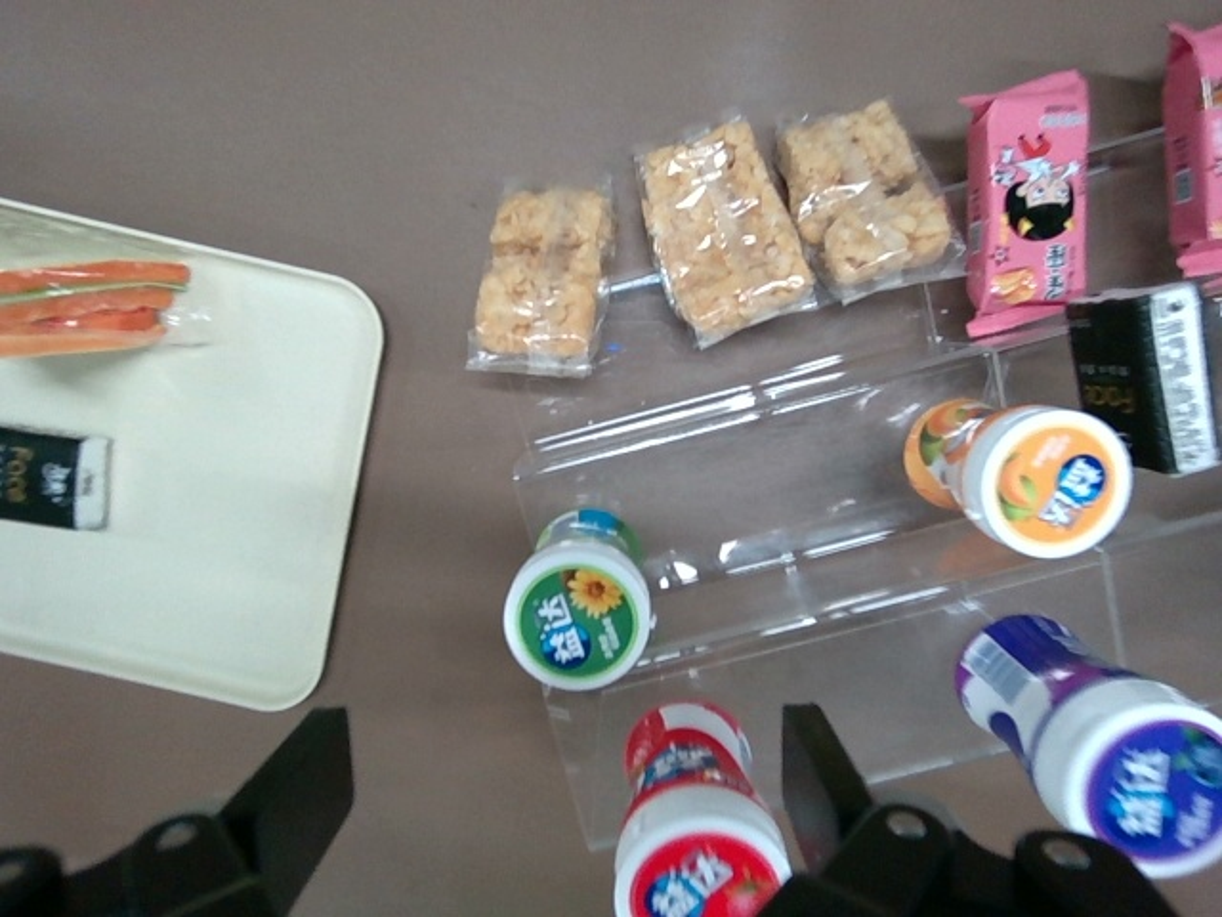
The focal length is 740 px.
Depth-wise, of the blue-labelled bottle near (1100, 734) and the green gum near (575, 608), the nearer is the blue-labelled bottle.
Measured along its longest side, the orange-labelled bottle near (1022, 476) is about 9 cm.
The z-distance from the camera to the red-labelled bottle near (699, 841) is 22 cm.
